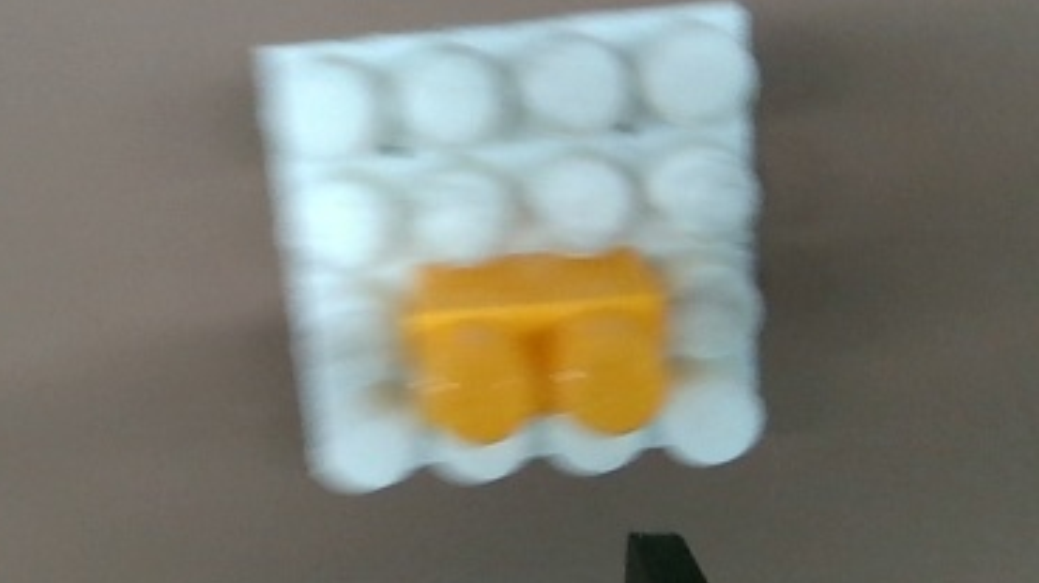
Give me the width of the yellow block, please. Close to 1.6 in.
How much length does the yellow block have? close to 2.5 in
